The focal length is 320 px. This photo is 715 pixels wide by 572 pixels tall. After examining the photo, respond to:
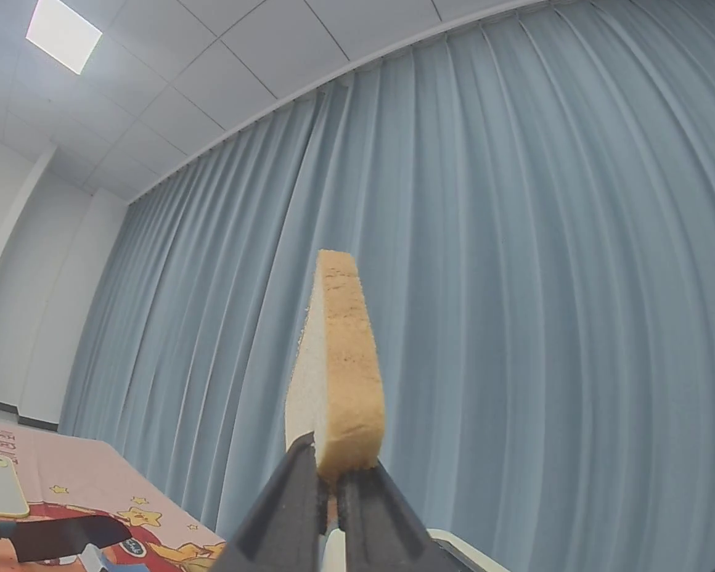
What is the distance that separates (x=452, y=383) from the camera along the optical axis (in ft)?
2.659

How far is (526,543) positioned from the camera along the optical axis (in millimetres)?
556

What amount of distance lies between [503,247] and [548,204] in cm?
18.9

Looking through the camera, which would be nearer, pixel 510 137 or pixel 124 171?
pixel 510 137

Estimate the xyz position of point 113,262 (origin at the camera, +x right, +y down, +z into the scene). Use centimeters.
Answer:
(-259.4, -23.9, 284.8)

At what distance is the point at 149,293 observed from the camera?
1993 millimetres

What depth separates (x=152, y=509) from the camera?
46.8cm

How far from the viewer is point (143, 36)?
140.6 centimetres

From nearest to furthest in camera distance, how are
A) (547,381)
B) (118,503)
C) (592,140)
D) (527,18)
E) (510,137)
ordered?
(118,503), (547,381), (592,140), (510,137), (527,18)

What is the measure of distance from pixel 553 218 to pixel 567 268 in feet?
0.510

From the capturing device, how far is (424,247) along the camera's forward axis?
102.0cm

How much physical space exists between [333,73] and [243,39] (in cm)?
57.8

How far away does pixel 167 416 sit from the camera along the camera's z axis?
1.386 meters

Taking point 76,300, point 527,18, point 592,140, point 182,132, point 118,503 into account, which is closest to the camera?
point 118,503

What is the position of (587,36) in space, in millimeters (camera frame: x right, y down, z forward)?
(951, -992, 919)

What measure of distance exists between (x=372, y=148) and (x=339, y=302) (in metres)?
1.329

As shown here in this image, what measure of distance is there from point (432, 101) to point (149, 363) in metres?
2.065

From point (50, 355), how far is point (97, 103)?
8.234 feet

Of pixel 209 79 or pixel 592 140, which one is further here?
pixel 209 79

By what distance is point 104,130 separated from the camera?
213.8 centimetres

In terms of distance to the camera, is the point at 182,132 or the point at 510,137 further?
the point at 182,132

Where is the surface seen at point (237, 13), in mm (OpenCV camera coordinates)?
(-637, -1500, 1335)

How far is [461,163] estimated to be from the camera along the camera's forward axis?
103.6 cm
